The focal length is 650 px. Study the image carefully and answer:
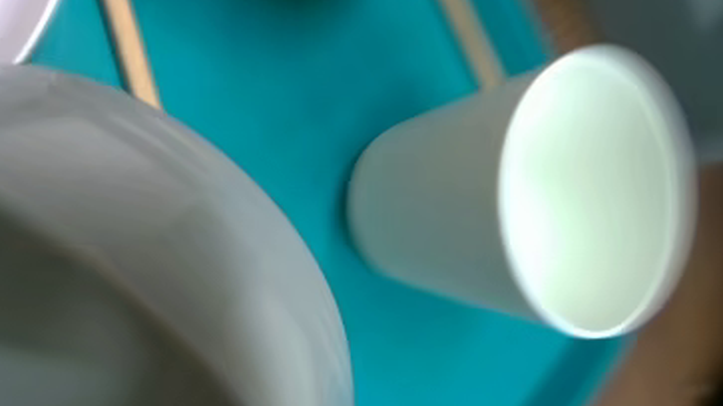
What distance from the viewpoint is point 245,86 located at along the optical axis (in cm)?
19.9

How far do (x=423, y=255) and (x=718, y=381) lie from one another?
0.736 feet

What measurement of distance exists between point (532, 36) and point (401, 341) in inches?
5.10

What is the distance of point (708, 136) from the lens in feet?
0.998

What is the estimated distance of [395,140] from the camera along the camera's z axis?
20.4 cm

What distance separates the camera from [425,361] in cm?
23.1

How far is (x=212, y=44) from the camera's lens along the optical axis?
0.194m

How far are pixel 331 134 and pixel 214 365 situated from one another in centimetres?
15.8

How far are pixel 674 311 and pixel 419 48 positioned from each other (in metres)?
0.182

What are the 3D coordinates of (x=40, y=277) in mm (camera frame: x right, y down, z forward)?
(-58, 13, 115)

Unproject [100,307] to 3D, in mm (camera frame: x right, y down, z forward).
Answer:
(-48, 19, 118)

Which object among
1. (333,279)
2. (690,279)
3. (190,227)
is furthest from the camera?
(690,279)

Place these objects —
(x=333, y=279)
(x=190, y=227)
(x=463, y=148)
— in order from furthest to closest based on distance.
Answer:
(x=333, y=279) → (x=463, y=148) → (x=190, y=227)

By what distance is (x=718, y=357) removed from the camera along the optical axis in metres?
0.324

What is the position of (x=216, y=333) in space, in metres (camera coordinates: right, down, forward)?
(-0.014, 0.013, 0.063)

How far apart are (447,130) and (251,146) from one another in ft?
0.199

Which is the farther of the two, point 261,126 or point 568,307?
point 261,126

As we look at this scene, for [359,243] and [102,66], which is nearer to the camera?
[102,66]

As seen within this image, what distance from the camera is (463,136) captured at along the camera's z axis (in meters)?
0.170

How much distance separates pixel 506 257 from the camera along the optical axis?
154mm

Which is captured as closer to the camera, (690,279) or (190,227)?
(190,227)

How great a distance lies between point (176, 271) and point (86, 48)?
13.4 centimetres

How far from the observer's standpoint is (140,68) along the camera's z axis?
0.587ft
